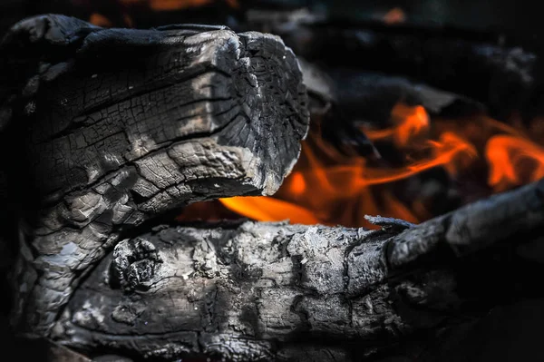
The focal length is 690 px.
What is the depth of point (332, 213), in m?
0.488
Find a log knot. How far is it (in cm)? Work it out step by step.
Location: (134, 264)
Edge pixels: (121, 287), (148, 240)
Span in pixels = sqrt((148 - 121)^2 + (287 - 240)^2) = 54 px
True span: about 3.0 cm
Depth = focal length * true span / span in pixels = 690 * 3.0 / 54 = 38.3 cm
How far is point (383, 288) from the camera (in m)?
0.345
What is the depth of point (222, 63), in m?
0.345
